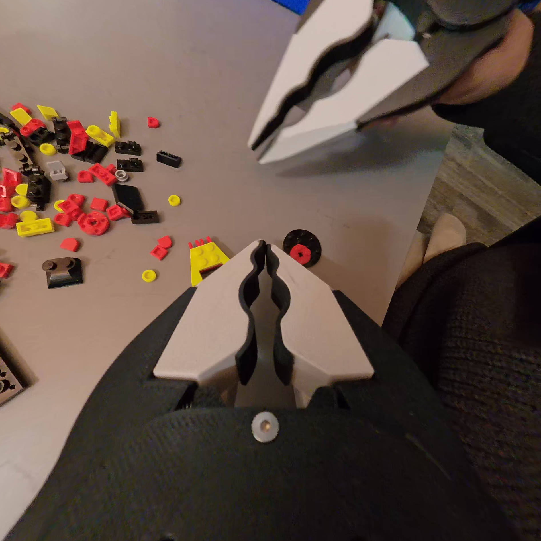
> What's the range from the camera to the surface at column 337, row 412? [m] Number only.
0.053
> Checking: how far is the surface at column 222, row 382 from my camera right now? [m] Number only.
0.067
> What's the camera's distance to the surface at column 185, row 137? [m] Number only.
0.187
> Less than 0.1 meters from the camera: is that where the surface at column 120, row 376 is? True or false?
True
> Tell me if the surface at column 193, row 128 is nearer to the camera than 0.1 meters. True or false?
False
> Give the depth of the surface at column 120, row 163 relative to the camera. [m] Number only.
0.161
